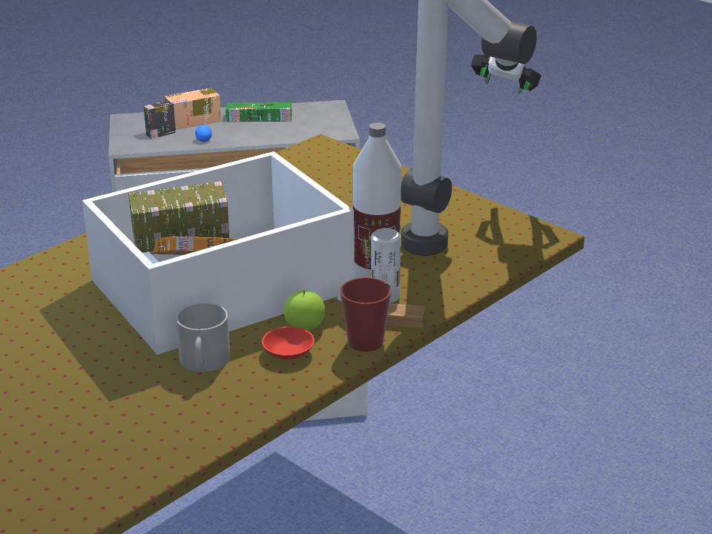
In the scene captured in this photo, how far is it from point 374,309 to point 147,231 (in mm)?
448

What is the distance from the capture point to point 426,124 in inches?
92.93

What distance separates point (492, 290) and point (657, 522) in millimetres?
1015

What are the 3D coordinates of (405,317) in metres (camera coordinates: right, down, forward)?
(0.087, 0.089, 2.241)

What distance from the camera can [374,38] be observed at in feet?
19.837

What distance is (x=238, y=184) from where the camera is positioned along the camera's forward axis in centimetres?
247.1

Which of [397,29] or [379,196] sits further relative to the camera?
[397,29]

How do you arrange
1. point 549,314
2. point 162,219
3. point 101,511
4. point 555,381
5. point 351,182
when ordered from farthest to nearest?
point 549,314, point 555,381, point 351,182, point 162,219, point 101,511

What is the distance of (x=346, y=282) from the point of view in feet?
7.158

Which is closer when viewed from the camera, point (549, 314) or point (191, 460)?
point (191, 460)

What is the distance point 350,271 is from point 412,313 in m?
0.160

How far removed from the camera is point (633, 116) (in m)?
5.208

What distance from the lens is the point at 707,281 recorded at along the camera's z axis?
404.8cm

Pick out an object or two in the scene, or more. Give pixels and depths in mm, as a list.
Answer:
- cup (366, 312): 2133 mm
- bottle (374, 195): 2274 mm

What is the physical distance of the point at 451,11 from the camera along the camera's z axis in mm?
6386

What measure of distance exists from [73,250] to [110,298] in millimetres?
222

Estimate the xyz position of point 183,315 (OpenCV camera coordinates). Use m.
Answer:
(-0.294, 0.083, 2.155)

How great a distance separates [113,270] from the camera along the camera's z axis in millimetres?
2265
